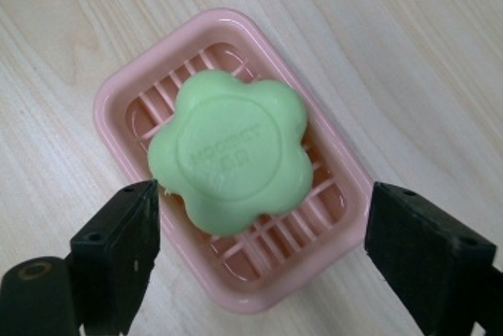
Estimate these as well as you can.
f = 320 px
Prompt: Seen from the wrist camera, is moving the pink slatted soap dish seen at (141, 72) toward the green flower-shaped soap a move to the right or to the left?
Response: right

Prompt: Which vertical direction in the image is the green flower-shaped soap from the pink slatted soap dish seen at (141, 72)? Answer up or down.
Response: down

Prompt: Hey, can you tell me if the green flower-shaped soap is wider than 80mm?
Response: nope

